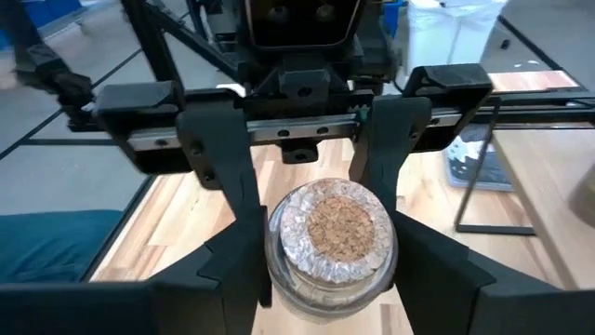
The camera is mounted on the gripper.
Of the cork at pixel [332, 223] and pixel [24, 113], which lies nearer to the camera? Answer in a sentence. Comparing the cork at pixel [332, 223] with pixel [24, 113], the nearer to the camera is the cork at pixel [332, 223].
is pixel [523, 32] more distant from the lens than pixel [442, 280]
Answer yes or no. yes
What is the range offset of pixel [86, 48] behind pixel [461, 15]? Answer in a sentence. Along the viewing axis, pixel [86, 48] lies beyond pixel [461, 15] by 1.99 m.
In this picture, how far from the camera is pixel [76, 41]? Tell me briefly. The depth of pixel [76, 41] is 3.68 m.
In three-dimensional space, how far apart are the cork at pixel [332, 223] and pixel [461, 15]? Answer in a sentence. Measured in 3D, the distance from the cork at pixel [332, 223] to pixel [461, 15] is 1.76 m.
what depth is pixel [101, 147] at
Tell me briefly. The range from the camera to pixel [101, 147] is 1.94 m.
